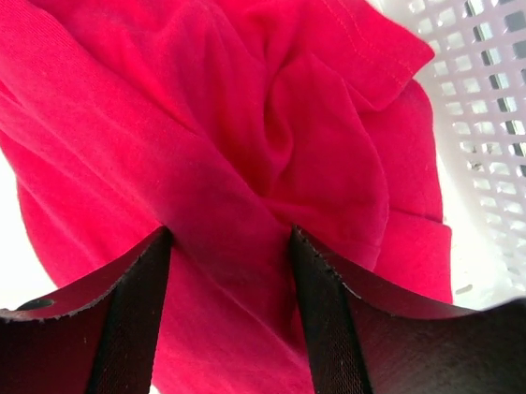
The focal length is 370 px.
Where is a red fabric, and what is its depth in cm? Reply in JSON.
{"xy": [221, 96], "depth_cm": 14.2}
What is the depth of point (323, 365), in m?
0.097
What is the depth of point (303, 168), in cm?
15.7
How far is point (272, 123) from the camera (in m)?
0.156
